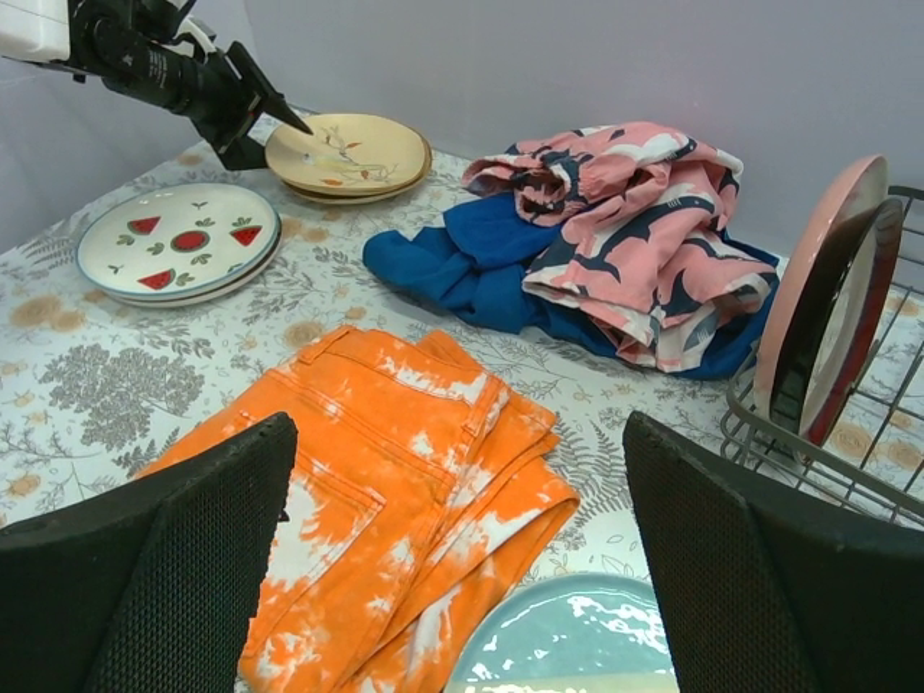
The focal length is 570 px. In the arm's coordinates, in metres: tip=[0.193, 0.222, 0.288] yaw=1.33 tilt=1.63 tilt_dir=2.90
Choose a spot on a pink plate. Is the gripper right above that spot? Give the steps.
Pink plate: pixel (784, 314)
Spot straight below the gripper: (465, 686)
Offset right in the picture ≈ 0.204 m
Offset up in the picture ≈ 0.178 m
Picture right, in the arm's axes = (cos(yaw), sin(yaw)) = (cos(1.33), sin(1.33)) = (0.238, 0.971)
Picture up, in the arm's axes = (-sin(yaw), cos(yaw)) = (-0.971, 0.238)
Move = offset right × picture right + offset up × picture up = 0.204 × (0.238, 0.971) + 0.178 × (-0.971, 0.238) = (-0.124, 0.240) m
New position = tip + move = (0.193, 0.222) + (-0.124, 0.240) = (0.069, 0.462) m
Distance to move = √((-0.124)² + 0.240²) = 0.270 m
Lined up (within 0.02 m)? 0.270 ≥ 0.02, so no
